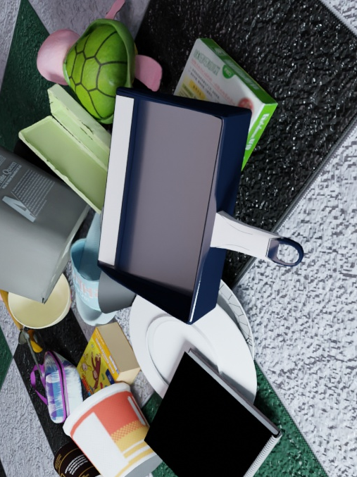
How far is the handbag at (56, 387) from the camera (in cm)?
127.0
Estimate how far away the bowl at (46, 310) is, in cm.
118.6
